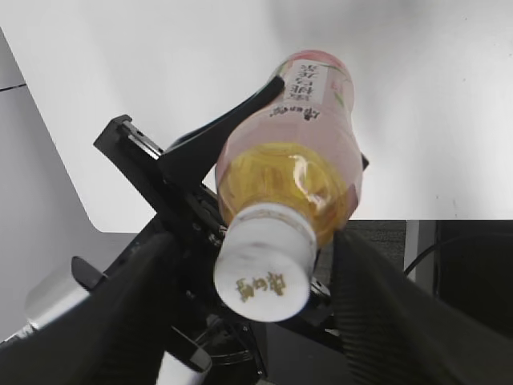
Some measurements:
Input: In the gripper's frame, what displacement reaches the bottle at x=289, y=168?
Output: Move the gripper 1.3 centimetres right, 2.0 centimetres up and 2.5 centimetres forward.
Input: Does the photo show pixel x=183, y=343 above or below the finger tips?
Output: In the photo, pixel x=183, y=343 is below the finger tips.
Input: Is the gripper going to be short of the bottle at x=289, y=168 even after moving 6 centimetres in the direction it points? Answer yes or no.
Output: No.
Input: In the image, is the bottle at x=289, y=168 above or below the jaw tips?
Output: In the image, the bottle at x=289, y=168 is above the jaw tips.
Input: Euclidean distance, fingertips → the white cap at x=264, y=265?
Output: 1.3 centimetres from the fingertips.
